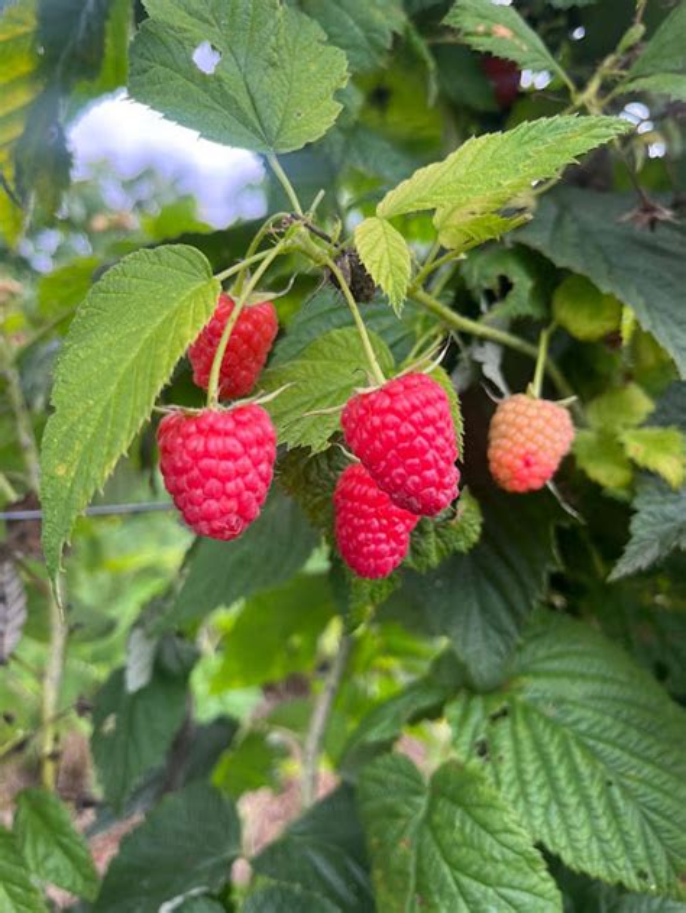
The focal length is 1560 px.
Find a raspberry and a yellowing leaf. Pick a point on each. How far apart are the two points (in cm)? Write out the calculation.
Raspberry: at (407, 442), depth ≈ 27.1 cm
Yellowing leaf: at (385, 258), depth ≈ 27.9 cm
Difference in the image plane ≈ 3.3 cm
Depth difference = 27.9 − 27.1 = 0.8 cm
Total distance = √(difference in the image plane² + depth difference²) = √(3.3² + 0.8²) = 3.4 cm
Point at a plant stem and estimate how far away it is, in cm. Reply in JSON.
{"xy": [233, 321], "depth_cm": 27.5}
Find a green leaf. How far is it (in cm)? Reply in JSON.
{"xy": [116, 375], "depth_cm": 26.3}
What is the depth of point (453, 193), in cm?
26.9
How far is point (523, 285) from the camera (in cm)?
34.8
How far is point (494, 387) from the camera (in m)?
0.351
